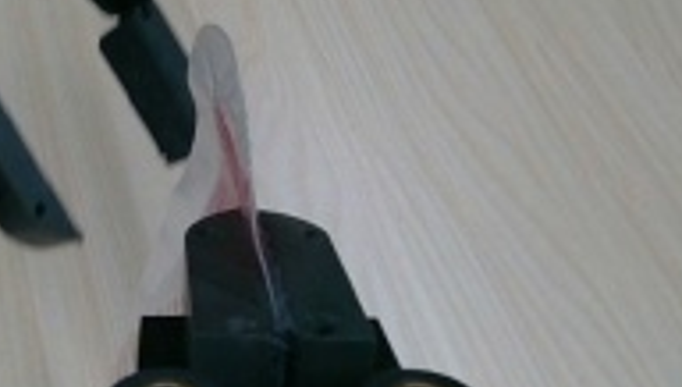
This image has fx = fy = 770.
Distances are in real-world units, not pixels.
pixel 534,331 to pixel 232,221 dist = 30.1 cm
pixel 76,246 to pixel 484,211 straight line = 20.5 cm
sensor-to-pixel 534,331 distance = 38.3 cm
pixel 428,90 distance to camera = 44.4 cm
